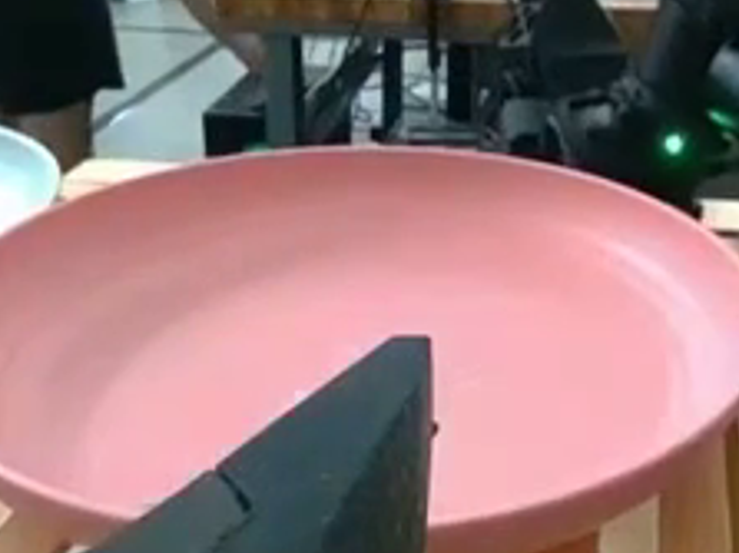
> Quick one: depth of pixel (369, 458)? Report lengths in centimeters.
roughly 8 cm
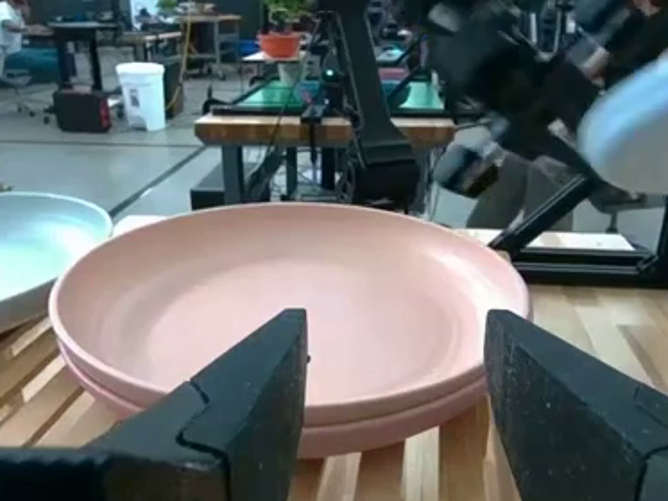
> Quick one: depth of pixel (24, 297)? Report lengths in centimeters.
roughly 26 cm
